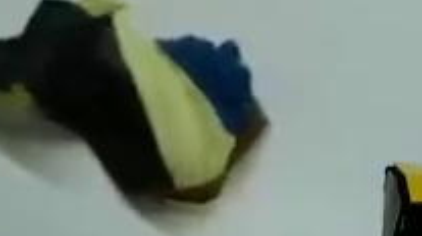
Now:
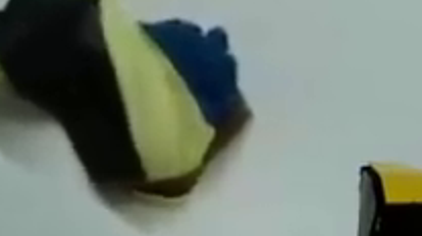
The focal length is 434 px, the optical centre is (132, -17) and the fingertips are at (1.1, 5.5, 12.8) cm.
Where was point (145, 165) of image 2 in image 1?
[173, 175]
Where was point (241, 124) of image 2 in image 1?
[259, 131]
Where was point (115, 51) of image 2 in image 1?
[134, 69]
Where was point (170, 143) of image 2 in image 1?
[194, 153]
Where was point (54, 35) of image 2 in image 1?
[71, 58]
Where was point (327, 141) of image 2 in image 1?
[342, 142]
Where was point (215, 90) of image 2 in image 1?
[232, 100]
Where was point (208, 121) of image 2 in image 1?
[228, 130]
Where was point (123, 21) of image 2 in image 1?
[139, 40]
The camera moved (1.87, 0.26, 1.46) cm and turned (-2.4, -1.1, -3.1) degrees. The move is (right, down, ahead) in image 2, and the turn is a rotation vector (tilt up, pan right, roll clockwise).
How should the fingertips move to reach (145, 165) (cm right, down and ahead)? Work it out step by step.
Match in image 1: (173, 175)
Lens distortion: large, but it has little effect on this depth
With the camera's turn undone = (173, 175) rotated by (2.4, 1.1, 3.1) degrees = (171, 156)
Shift in x = 171 - 145 = 26 px
Pixels from centre = 171 - 132 = 39 px
Depth = (focal length * move right - pixels from centre * move ahead) / shift = (434 * 1.87 - 39 * 1.46) / 26 = (811.58 - 56.94) / 26 = 754.64 / 26 = 29.0 cm
Right of the camera ~ 1.0 cm
Down from the camera ~ 13.0 cm
From the fingertips = (right, down, depth) - fingertips = (1.0, 13.0, 29.0) - (1.1, 5.5, 12.8) = (-0.1, 7.5, 16.2) cm
Is that point where the fingertips would close? no
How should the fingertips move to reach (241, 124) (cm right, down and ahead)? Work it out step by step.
Match in image 1: (259, 131)
Lens distortion: too large to triangulate
Estimated depth ~ 31.4 cm
Right of the camera ~ 8.4 cm
Down from the camera ~ 10.9 cm
From the fingertips = (right, down, depth) - fingertips = (8.4, 10.9, 31.4) - (1.1, 5.5, 12.8) = (7.3, 5.4, 18.6) cm
Is that point where the fingertips would close? no
